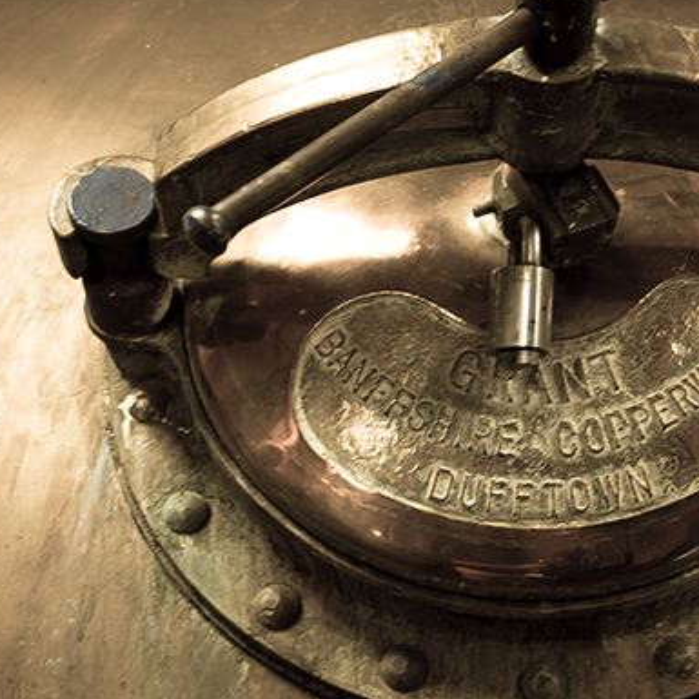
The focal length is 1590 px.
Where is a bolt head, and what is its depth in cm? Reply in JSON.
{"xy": [113, 206], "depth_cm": 101.5}
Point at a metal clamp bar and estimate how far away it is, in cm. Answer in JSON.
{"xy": [356, 131], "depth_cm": 91.7}
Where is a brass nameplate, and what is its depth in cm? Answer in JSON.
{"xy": [547, 411], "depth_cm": 106.2}
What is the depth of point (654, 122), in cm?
103.1
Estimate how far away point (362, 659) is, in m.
1.102
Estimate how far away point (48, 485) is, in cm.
114.5
